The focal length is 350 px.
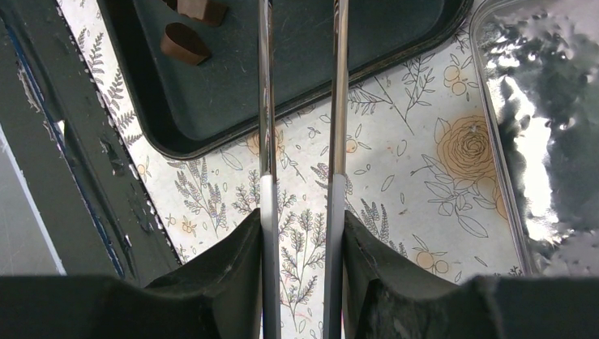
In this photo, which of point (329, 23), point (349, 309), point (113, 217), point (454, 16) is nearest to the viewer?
point (349, 309)

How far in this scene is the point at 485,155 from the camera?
21.2 cm

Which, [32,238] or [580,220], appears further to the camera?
[32,238]

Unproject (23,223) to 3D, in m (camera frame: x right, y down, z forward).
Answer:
(-0.271, 0.053, 0.343)

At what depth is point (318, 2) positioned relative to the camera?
0.240 metres

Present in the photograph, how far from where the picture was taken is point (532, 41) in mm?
199

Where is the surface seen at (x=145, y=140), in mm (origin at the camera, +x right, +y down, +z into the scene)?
(-129, -24, 294)

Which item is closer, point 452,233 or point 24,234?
point 452,233

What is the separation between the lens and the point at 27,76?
331 millimetres

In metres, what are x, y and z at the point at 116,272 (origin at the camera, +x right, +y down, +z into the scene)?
(-0.161, 0.090, 0.307)

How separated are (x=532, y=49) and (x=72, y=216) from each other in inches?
14.97

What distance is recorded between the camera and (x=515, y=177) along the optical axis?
20.5 centimetres

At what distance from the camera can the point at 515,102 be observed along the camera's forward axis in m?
0.203

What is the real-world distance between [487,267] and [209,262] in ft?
0.631

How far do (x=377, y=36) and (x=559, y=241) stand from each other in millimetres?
166

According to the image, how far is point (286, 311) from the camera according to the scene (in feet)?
0.852

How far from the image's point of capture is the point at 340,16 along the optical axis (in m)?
0.129

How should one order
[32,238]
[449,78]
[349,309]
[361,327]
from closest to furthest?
1. [361,327]
2. [349,309]
3. [449,78]
4. [32,238]

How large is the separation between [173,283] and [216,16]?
0.230m

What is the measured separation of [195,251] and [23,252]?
0.198m

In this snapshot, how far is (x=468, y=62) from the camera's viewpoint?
0.213 meters

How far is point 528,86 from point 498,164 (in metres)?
0.048

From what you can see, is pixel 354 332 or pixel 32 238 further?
pixel 32 238
